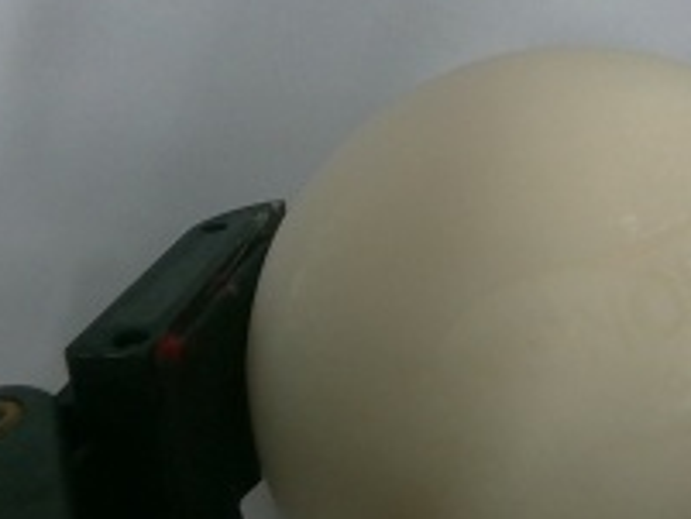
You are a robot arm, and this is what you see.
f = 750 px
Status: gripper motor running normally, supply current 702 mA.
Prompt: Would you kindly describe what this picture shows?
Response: A smooth, rounded, cream-coloured object fills the right side of the view next to a dark gripper finger with a small red mark, against a plain greyish background.

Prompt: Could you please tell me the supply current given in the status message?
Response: The supply current is 702 mA.

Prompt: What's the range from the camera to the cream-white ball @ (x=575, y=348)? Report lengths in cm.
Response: 6.2 cm or so.

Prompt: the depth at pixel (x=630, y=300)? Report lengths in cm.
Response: Pixel (x=630, y=300) sits about 6.2 cm away.

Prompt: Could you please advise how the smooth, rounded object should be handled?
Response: Grip it gently and evenly on opposite sides so that it doesn't slip or roll away.

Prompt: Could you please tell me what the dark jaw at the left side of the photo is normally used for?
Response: It is normally used for gripping and holding objects.

